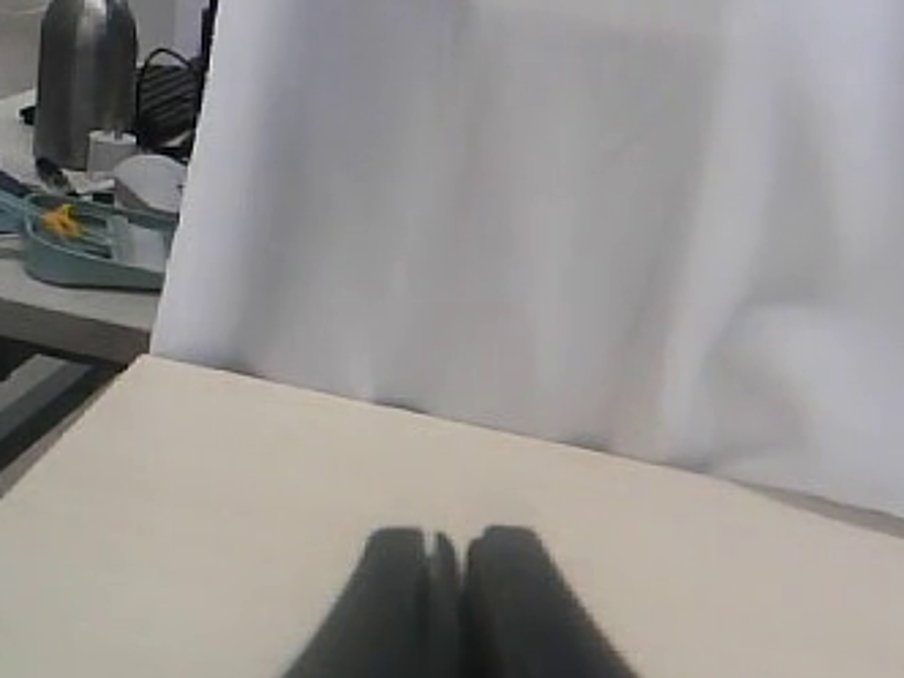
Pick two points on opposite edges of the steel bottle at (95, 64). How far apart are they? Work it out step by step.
True span ~ 8.4 cm
Endpoints: (38, 60), (138, 67)
Apparent span = sqrt((138 - 38)**2 + (67 - 60)**2) = 100 px
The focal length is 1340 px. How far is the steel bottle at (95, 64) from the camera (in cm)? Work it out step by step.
Distance = focal length * true span / apparent span = 1340 * 8.4 / 100 = 112.6 cm
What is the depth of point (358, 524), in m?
0.614
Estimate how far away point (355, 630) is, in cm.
9.4
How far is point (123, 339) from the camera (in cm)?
85.8
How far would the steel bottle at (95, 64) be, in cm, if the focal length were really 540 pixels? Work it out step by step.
Distance = focal length * true span / apparent span = 540 * 8.4 / 100 = 45.4 cm
